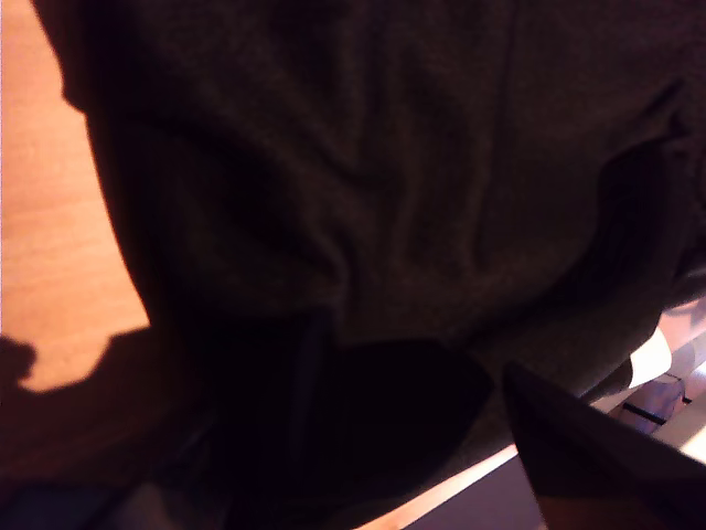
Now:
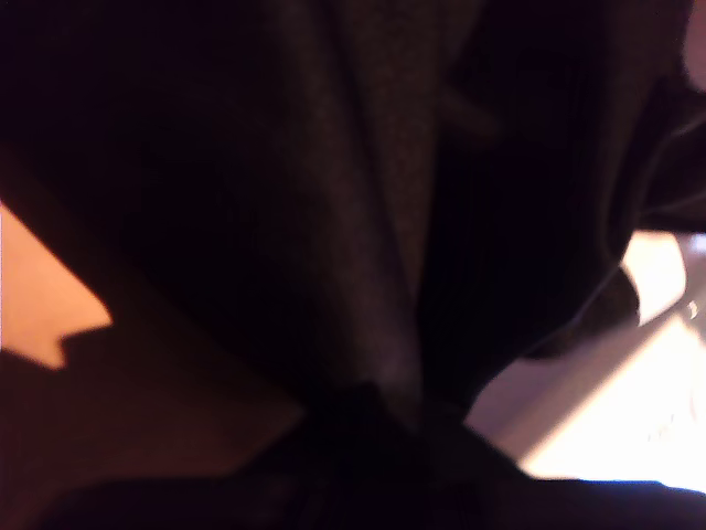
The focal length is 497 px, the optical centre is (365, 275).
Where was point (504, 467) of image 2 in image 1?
on the gripper
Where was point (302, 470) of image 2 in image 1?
on the gripper
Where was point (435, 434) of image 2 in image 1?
on the gripper
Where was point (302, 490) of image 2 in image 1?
on the gripper
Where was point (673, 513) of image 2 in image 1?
on the gripper
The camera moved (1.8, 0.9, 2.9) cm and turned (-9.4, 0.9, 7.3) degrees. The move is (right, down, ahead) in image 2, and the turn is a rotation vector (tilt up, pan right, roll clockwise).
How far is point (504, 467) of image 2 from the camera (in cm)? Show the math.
Same point in image 1: it moves with the camera, so can't triangulate
Depth ≈ 8.1 cm
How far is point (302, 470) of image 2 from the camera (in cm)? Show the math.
Same point in image 1: it moves with the camera, so can't triangulate
Depth ≈ 8.1 cm
